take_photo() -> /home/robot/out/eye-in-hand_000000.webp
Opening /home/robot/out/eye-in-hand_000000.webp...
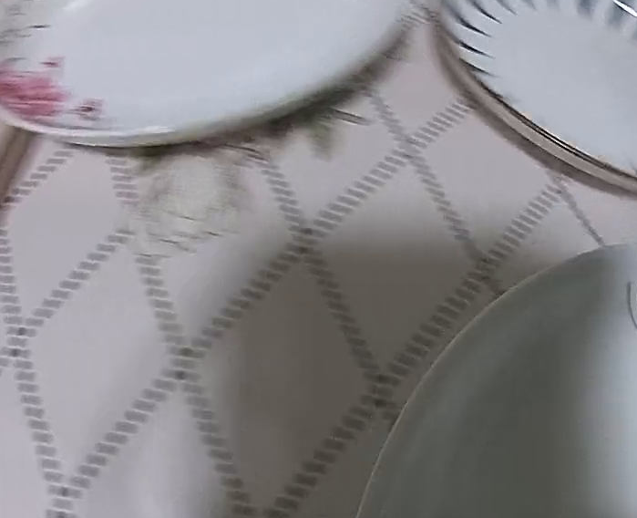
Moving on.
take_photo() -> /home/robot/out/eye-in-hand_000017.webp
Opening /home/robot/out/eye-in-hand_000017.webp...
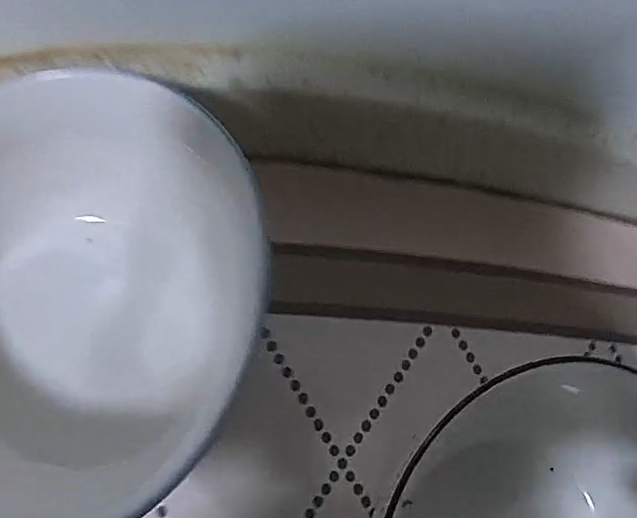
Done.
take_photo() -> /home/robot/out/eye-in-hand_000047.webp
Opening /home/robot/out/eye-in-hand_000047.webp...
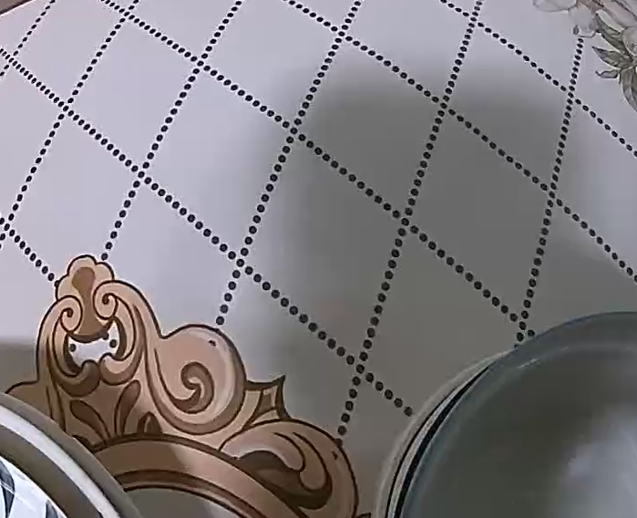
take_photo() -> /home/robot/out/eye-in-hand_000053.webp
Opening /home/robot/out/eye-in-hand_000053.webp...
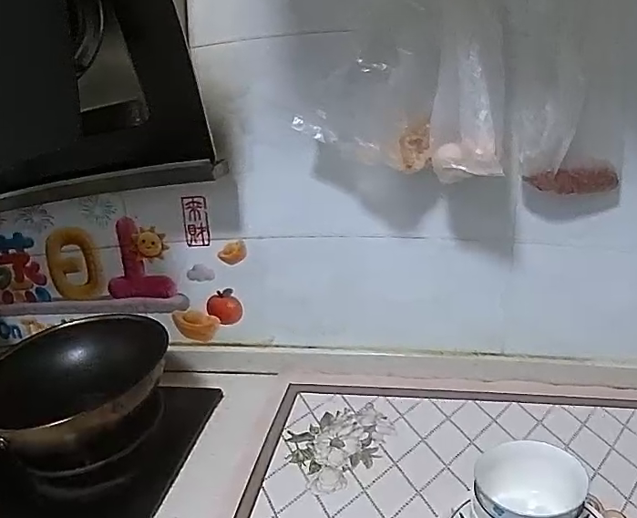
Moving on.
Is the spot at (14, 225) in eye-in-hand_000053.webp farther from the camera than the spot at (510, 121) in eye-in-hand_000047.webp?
yes
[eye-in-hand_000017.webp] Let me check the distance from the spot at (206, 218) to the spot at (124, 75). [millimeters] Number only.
41
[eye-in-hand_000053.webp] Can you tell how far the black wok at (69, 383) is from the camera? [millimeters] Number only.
822
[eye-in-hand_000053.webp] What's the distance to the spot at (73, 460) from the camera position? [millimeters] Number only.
647
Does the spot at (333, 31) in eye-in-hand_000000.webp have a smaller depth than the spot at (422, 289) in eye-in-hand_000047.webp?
no
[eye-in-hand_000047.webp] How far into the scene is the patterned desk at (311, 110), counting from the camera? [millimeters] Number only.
228
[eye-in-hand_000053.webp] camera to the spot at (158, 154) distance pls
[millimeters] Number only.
751
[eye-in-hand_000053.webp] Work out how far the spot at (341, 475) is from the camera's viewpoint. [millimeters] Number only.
683
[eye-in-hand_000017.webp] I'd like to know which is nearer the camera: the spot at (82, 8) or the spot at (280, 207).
spot at (82, 8)
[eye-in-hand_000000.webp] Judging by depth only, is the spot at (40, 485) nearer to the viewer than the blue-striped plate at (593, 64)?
yes
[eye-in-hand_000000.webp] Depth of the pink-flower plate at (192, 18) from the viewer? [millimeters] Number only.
258
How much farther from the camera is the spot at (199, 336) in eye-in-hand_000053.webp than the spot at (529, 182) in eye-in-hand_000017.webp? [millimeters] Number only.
768
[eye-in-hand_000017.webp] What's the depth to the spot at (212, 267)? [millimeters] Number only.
138
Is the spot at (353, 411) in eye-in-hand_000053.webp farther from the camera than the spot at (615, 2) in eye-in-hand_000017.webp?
yes
